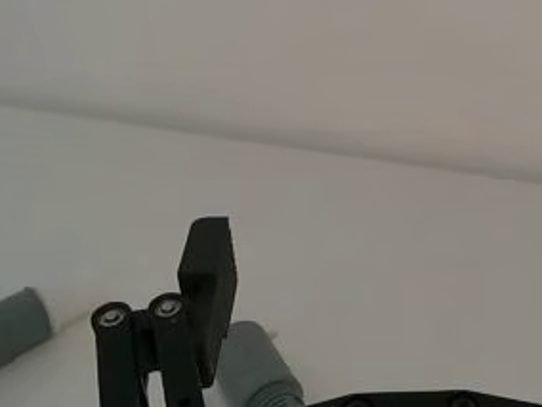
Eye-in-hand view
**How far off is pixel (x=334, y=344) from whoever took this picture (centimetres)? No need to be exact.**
~33 centimetres.

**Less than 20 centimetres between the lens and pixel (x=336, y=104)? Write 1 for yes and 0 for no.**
0

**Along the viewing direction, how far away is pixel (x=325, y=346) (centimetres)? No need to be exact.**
~33 centimetres.

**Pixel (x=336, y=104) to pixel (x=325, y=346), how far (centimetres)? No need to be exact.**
~16 centimetres.

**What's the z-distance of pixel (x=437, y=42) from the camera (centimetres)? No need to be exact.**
~40 centimetres.

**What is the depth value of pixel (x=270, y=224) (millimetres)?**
~393 millimetres.

